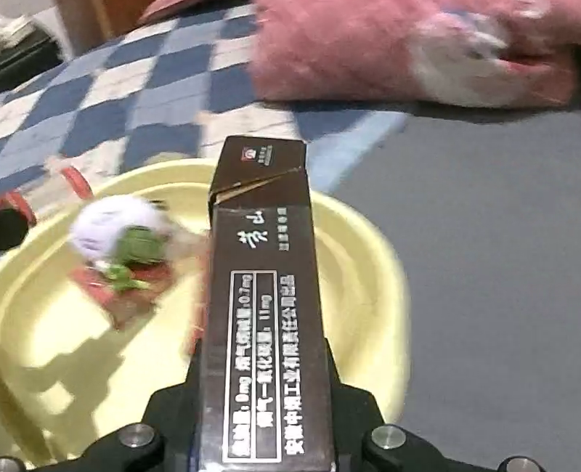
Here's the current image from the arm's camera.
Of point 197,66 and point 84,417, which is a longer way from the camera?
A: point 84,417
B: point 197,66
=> B
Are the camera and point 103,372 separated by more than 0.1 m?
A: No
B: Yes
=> B
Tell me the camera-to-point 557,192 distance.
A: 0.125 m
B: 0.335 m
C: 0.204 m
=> B
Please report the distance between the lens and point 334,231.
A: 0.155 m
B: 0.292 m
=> B
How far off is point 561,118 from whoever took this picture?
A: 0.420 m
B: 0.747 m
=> A
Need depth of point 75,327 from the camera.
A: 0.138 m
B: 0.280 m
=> B
